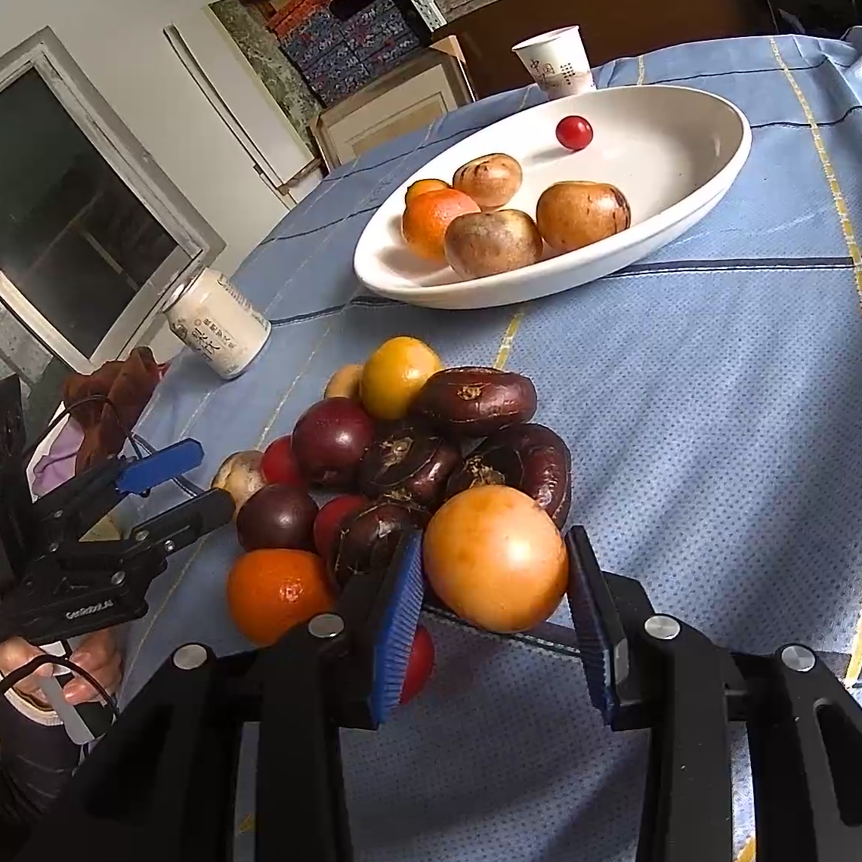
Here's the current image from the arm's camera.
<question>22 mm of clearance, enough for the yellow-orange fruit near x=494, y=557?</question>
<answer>no</answer>
